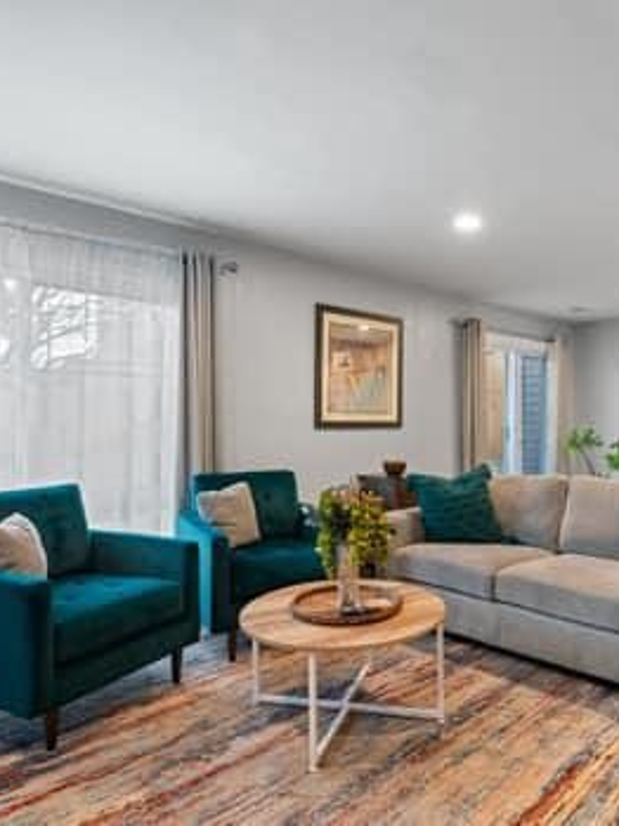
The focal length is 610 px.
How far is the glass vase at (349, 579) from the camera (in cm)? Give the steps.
Edges: (344, 543), (351, 614)
Actual size: about 28.6 cm
Size in the image = sqrt((351 - 344)^2 + (614 - 543)^2) = 71 px
Distance = focal length * actual size / size in the image = 610 * 28.6 / 71 = 245.7 cm
